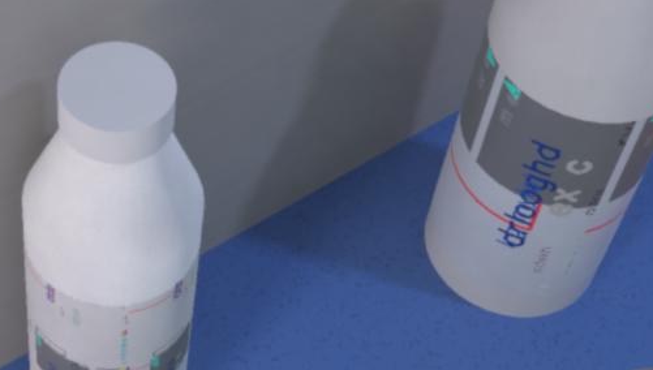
* **distant one of the bottle seen at (x=575, y=82), point (x=256, y=209):** Point (x=256, y=209).
* **depth to point (x=192, y=356):** 0.516 meters.
* **sensor-to-point (x=544, y=292) distance:** 0.531 meters.
* **point (x=609, y=39) distance from viewpoint:** 0.435 meters.
* **point (x=342, y=5) camera distance:** 0.481 meters.
* **the bottle seen at (x=575, y=82)–point (x=544, y=292) distance:** 0.110 meters.
* **point (x=508, y=248) distance to camera:** 0.512 meters.
